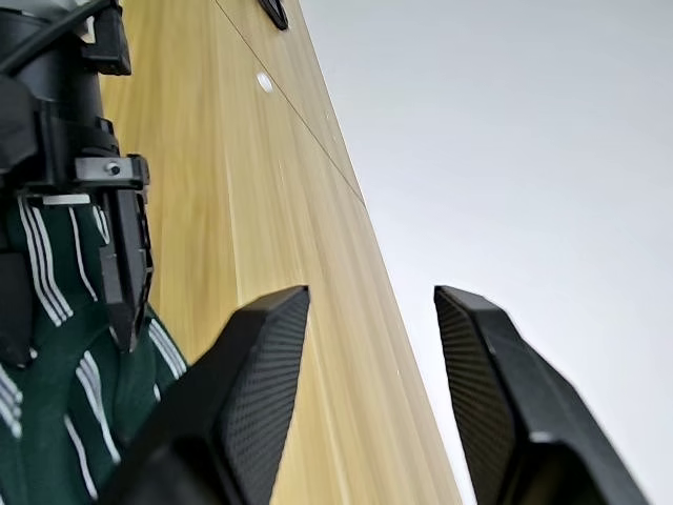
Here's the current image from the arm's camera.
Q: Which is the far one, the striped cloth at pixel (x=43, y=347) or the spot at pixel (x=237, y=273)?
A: spot at pixel (x=237, y=273)
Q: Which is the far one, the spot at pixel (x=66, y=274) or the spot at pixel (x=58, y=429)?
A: spot at pixel (x=66, y=274)
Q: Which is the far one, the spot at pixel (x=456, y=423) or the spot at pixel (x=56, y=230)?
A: spot at pixel (x=56, y=230)
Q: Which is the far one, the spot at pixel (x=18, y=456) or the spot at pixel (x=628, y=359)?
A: spot at pixel (x=628, y=359)
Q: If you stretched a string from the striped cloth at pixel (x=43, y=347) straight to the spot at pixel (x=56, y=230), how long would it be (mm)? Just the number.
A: 68
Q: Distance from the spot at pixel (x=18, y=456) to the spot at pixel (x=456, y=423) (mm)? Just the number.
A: 189
